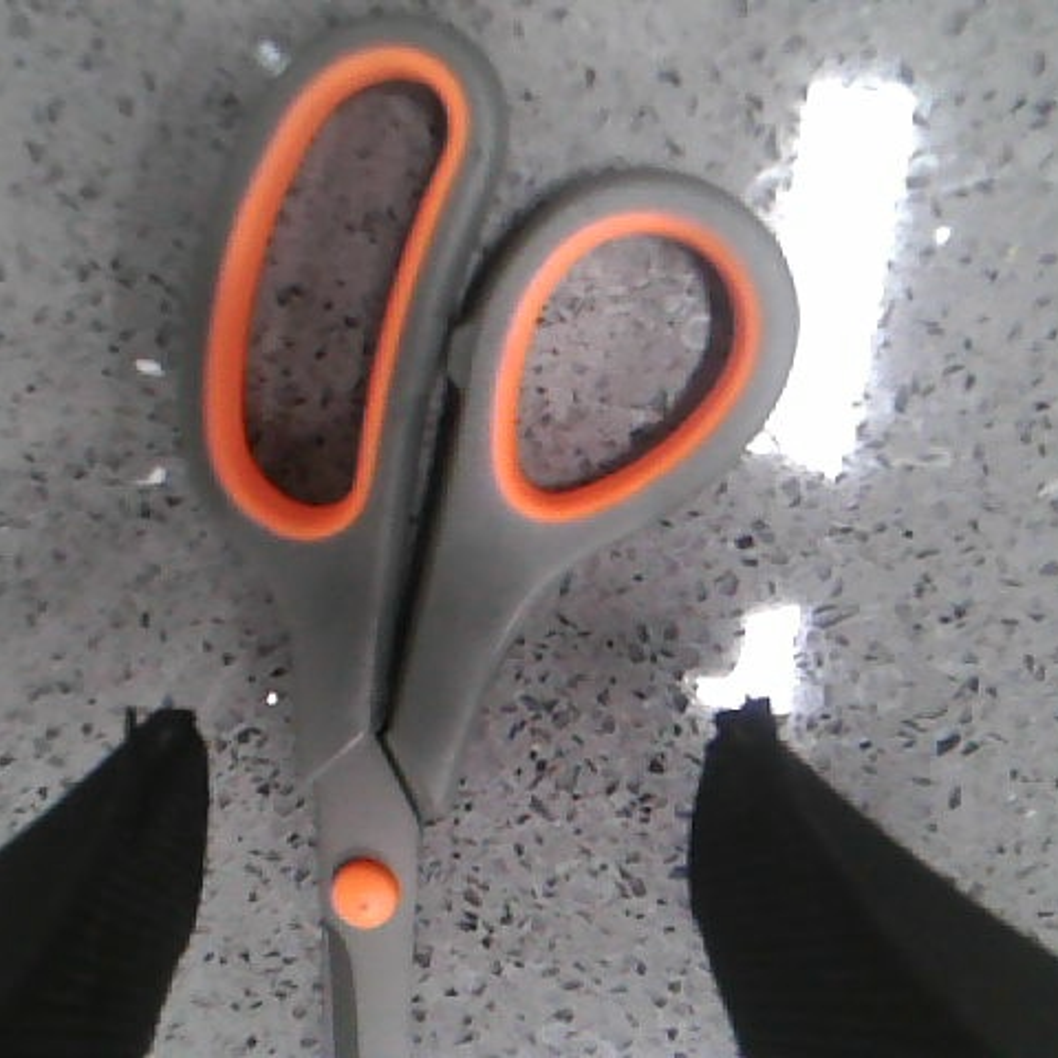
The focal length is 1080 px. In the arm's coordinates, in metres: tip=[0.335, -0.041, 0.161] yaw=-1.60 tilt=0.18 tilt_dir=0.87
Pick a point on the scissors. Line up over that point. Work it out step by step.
Scissors: at (406, 578)
Going straight down, the gripper lands at: (482, 663)
Error right in the image ≈ -0.012 m
Error up in the image ≈ 0.010 m
Image right, in the arm's axes = (cos(yaw), sin(yaw)) = (cos(-1.60), sin(-1.60)) = (-0.029, -1.000)
Image up, in the arm's axes = (-sin(yaw), cos(yaw)) = (1.000, -0.029)
Move = error right × image right + error up × image up = -0.012 × (-0.029, -1.000) + 0.010 × (1.000, -0.029) = (0.010, 0.012) m
New position = tip + move = (0.335, -0.041) + (0.010, 0.012) = (0.345, -0.029) m
Distance to move = √(0.010² + 0.012²) = 0.016 m
Lined up before the move (within 0.02 m)? 0.016 < 0.02, so yes
